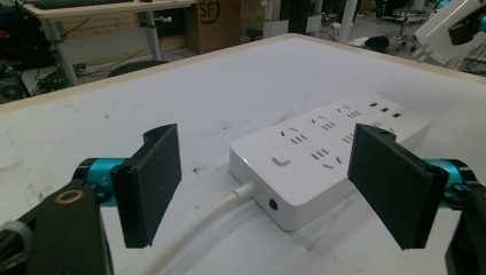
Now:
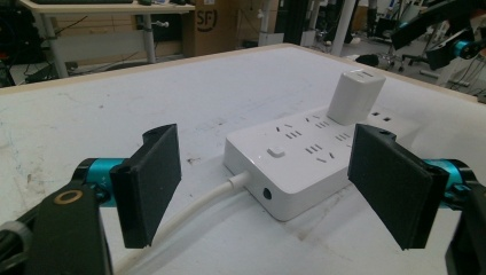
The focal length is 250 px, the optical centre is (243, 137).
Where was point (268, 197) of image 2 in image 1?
[274, 208]
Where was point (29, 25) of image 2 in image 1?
[36, 30]
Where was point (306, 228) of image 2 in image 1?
[314, 238]
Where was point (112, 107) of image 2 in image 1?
[118, 116]
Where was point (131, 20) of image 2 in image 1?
[134, 17]
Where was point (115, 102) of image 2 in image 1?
[120, 111]
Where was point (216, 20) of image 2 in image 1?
[218, 11]
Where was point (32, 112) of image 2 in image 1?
[41, 127]
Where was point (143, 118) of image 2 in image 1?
[148, 127]
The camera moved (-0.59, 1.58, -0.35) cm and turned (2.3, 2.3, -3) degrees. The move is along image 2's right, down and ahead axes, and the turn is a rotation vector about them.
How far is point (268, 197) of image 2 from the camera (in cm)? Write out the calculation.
Match in image 1: (274, 208)
Lens distortion: small
Corrected for the turn = (274, 208) rotated by (-2.3, -2.3, 3) degrees = (260, 220)
Parallax in y = 220 - 197 = 23 px
Pixels from centre = 220 - 137 = 83 px
Depth = (focal length · move down - pixels from centre · move ahead) / parallax = (250 · 1.58 - 83 · (-0.35)) / 23 = (395 - (-29.05)) / 23 = 424.05 / 23 = 18.4 cm
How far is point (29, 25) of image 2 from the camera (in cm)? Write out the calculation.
Match in image 1: (36, 30)
Lens distortion: small
Corrected for the turn = (36, 30) rotated by (-2.3, -2.3, 3) degrees = (28, 27)
Parallax in y = 27 - 25 = 2 px, too small to triangulate
Estimated depth ≈ 195.0 cm
